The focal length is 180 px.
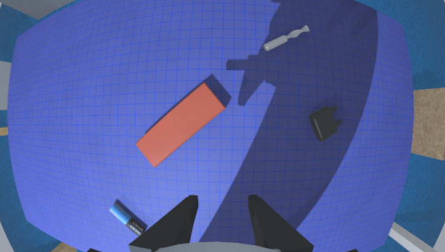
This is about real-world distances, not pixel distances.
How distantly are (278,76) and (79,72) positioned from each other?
1.042 ft

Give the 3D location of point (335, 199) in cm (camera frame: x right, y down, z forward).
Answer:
(18.7, 12.2, 24.2)

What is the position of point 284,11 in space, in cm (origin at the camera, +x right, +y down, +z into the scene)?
(9.3, -17.2, 22.5)

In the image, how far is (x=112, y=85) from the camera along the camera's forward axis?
0.233 metres

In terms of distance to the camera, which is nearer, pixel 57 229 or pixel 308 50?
pixel 308 50

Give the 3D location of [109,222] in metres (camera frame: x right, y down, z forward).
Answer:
(-0.203, 0.170, 0.247)

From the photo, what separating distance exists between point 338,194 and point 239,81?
0.785 feet

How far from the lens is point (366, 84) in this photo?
23.0 cm

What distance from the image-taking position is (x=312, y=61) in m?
0.229

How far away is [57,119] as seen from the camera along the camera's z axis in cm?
23.6

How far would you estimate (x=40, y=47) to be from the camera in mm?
227

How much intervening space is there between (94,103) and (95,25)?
0.458ft

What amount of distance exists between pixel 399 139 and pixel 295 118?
0.251 metres

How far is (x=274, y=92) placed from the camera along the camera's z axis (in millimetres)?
232

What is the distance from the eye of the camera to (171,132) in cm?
21.1

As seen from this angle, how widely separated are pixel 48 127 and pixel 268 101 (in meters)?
0.400

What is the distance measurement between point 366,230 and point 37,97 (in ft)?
2.437

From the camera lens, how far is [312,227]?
245 mm

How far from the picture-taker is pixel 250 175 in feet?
0.785
